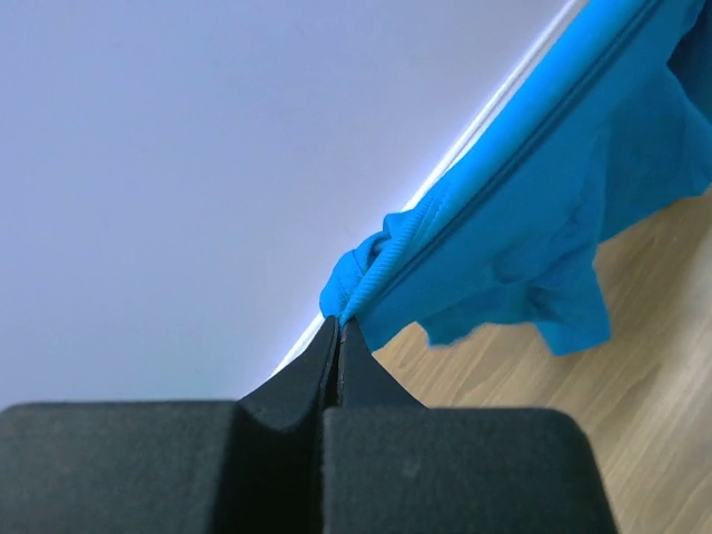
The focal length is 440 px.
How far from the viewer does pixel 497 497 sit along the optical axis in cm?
2.9

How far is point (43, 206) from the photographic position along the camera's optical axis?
488 millimetres

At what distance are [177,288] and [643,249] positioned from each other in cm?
61.1

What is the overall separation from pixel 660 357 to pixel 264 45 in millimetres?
582

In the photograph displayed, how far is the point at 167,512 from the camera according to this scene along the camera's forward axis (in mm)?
29

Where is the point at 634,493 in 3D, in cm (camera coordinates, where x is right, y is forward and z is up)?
(27.3, 42.6, -21.8)

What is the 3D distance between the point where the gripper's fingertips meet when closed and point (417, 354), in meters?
0.480

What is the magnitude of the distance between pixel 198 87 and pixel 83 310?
322 mm

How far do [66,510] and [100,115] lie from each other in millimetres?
558

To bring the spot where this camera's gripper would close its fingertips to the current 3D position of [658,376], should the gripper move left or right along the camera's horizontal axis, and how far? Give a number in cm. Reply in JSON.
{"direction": "right", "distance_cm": 32.4}

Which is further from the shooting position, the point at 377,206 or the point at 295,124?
the point at 377,206

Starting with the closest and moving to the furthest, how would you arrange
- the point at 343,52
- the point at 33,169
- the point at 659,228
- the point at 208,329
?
the point at 33,169 < the point at 659,228 < the point at 343,52 < the point at 208,329

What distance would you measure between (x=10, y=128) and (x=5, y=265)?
0.156 m

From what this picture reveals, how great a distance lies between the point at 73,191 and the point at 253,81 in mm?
249

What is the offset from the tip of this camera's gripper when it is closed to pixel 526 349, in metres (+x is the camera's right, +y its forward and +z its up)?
(0.214, 0.390, -0.079)

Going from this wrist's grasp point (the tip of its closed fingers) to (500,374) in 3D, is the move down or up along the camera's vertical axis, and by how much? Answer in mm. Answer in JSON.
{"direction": "down", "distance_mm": 110}

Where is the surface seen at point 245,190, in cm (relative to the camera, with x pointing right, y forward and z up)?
(-15.8, 60.4, 11.5)

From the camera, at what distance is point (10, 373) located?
1.796ft

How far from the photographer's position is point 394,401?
80 mm

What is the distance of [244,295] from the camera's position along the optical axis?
679mm

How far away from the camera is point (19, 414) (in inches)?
1.30

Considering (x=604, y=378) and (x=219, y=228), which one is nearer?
(x=604, y=378)

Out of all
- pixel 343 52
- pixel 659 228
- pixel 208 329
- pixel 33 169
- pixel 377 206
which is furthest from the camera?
pixel 377 206

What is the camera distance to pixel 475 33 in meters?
0.682

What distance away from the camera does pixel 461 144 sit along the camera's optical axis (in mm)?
760

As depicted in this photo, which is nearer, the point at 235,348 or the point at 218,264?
the point at 218,264

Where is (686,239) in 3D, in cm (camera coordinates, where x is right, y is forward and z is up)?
(38.3, 50.2, 3.9)
